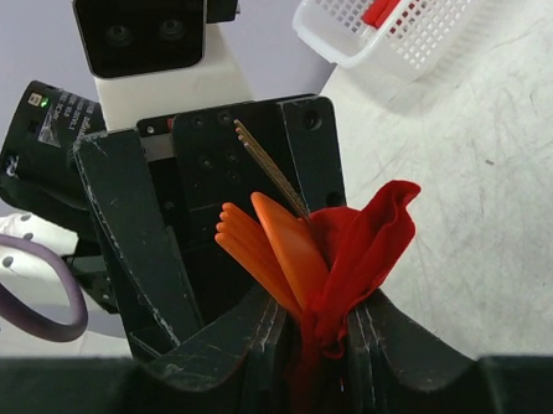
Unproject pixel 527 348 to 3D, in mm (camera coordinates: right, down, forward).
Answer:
(193, 109, 357)

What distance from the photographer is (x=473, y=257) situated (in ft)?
1.412

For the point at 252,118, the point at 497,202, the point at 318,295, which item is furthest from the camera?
the point at 497,202

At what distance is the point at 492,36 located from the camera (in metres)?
0.526

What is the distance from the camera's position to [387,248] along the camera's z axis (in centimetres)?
10.8

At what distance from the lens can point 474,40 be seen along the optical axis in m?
0.548

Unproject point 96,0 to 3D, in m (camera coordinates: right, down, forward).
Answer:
(-0.056, -0.065, 0.158)

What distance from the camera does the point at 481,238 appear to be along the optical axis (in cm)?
43.1

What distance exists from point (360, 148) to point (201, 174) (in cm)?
48.3

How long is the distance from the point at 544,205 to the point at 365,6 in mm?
471

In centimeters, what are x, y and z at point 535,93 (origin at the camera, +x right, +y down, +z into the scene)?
(24.8, -10.9, 44.8)

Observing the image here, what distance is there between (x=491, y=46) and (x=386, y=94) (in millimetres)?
157

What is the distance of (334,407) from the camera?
0.353 feet

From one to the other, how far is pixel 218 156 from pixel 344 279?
0.093m

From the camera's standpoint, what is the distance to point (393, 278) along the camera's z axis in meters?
0.501

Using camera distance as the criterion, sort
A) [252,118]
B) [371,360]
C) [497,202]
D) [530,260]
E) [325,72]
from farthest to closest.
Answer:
[325,72] → [497,202] → [530,260] → [252,118] → [371,360]

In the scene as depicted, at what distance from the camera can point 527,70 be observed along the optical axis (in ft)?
1.529

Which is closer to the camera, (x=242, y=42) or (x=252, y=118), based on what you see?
(x=252, y=118)

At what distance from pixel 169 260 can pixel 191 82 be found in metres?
0.073

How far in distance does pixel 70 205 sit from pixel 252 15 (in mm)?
573

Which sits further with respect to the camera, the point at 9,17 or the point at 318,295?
the point at 9,17

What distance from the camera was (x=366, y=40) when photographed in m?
0.734
